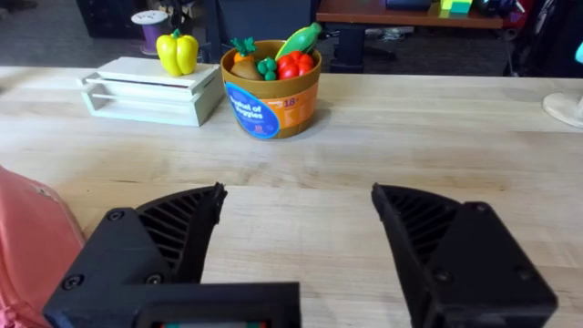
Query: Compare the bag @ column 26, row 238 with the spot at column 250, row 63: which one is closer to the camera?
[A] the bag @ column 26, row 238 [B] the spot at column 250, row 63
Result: A
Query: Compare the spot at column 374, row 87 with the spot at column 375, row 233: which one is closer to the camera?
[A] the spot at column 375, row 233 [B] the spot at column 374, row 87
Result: A
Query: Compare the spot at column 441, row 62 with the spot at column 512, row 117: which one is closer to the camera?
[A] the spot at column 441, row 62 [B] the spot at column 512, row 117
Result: B
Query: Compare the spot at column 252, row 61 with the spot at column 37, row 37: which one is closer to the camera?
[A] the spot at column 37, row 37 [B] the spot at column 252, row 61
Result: B
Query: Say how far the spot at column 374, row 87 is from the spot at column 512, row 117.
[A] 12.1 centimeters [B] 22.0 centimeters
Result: B
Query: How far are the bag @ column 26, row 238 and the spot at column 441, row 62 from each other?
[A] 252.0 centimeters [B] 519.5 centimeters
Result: A
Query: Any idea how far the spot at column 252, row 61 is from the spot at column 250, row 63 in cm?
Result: 0.9 centimeters
